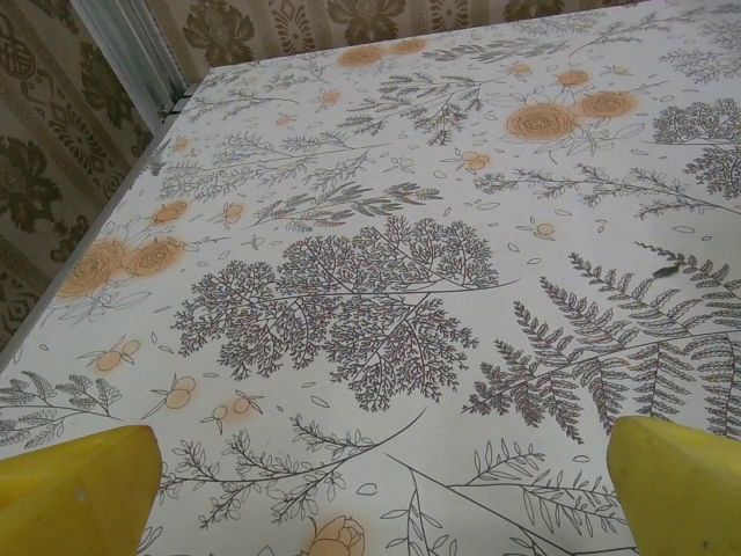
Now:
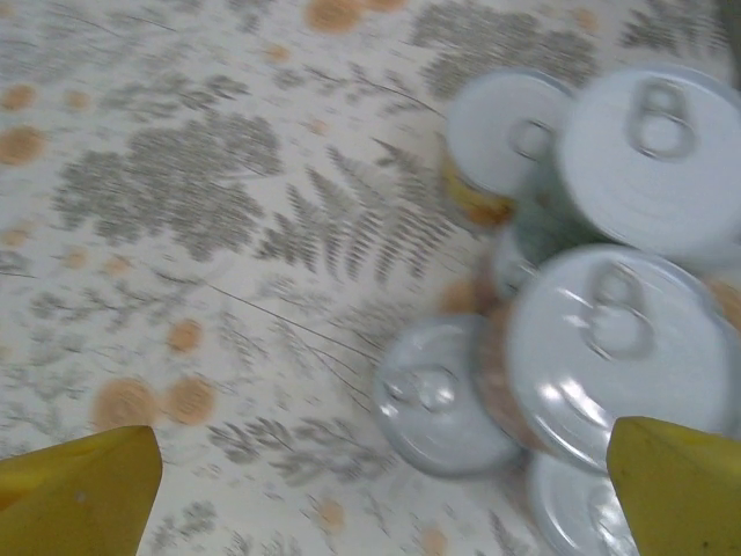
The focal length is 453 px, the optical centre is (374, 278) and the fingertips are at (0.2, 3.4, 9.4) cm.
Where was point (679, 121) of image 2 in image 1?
out of view
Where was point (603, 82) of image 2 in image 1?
out of view
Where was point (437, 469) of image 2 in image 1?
out of view
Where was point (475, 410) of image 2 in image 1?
out of view
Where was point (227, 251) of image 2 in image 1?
[416, 397]
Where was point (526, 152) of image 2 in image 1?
out of view
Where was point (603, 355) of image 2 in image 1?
out of view
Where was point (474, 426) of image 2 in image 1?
out of view
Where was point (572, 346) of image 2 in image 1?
out of view
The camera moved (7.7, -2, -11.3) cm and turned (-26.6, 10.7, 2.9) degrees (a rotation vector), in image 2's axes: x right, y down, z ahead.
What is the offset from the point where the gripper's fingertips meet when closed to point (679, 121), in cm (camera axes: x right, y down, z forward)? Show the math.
Same point in image 1: out of view, so can't triangulate
Depth ≈ 16.3 cm
Right of the camera ≈ 11.1 cm
Down from the camera ≈ -5.8 cm
Offset = (right, down, depth) - fingertips = (11.1, -5.8, 16.3) - (0.2, 3.4, 9.4) = (10.9, -9.2, 6.9) cm
Between the fingers? no
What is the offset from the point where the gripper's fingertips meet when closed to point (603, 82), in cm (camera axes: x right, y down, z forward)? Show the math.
Same point in image 1: out of view, so can't triangulate
Depth ≈ 16.8 cm
Right of the camera ≈ 8.6 cm
Down from the camera ≈ -7.4 cm
Offset = (right, down, depth) - fingertips = (8.6, -7.4, 16.8) - (0.2, 3.4, 9.4) = (8.4, -10.8, 7.4) cm
Between the fingers? no
